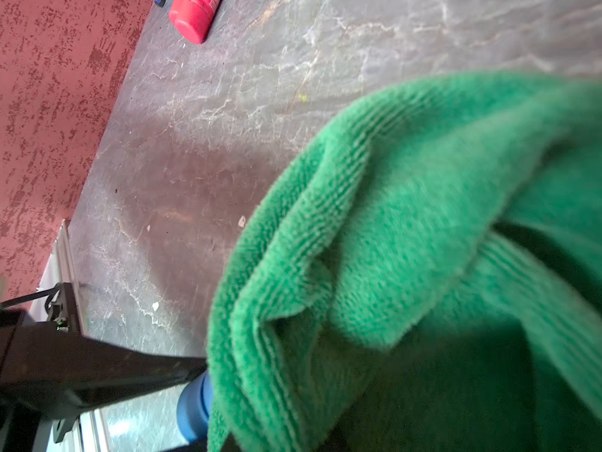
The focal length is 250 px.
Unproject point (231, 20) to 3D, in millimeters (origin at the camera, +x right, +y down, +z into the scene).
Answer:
(-67, -183, 235)

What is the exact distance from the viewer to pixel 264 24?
200mm

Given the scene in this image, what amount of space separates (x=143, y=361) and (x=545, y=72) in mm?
186

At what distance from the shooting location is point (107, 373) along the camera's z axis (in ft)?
0.328

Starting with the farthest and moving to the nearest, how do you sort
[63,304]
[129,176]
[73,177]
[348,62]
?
[73,177]
[63,304]
[129,176]
[348,62]

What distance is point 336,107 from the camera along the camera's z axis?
0.140m

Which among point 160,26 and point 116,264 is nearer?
point 116,264

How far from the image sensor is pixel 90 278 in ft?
1.092

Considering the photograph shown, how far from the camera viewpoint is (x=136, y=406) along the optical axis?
198mm

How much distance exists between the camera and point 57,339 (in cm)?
9.6

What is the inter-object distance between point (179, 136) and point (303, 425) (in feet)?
0.867

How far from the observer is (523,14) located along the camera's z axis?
0.319 ft

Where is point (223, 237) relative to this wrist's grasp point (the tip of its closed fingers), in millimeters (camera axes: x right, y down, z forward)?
(-50, -42, 80)

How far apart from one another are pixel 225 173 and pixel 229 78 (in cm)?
8.6

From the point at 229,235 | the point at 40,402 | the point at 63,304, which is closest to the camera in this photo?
the point at 40,402

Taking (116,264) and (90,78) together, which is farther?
(90,78)

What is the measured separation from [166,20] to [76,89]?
0.820ft

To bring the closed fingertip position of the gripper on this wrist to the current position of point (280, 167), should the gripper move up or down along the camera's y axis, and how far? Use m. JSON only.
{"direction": "up", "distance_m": 0.083}

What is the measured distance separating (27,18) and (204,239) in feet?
1.760

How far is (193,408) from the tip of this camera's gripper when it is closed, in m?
0.057

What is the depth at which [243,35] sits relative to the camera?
0.216 m

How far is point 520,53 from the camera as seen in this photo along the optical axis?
9.5 centimetres

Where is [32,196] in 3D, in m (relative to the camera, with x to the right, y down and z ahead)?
(-0.530, -0.054, 0.467)

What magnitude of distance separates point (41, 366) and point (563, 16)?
8.62 inches

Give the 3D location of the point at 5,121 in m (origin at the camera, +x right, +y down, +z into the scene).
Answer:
(-0.516, -0.170, 0.408)

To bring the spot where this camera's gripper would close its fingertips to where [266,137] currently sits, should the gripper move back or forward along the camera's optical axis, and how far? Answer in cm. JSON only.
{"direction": "forward", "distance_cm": 7.4}

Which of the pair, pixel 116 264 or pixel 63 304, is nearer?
pixel 116 264
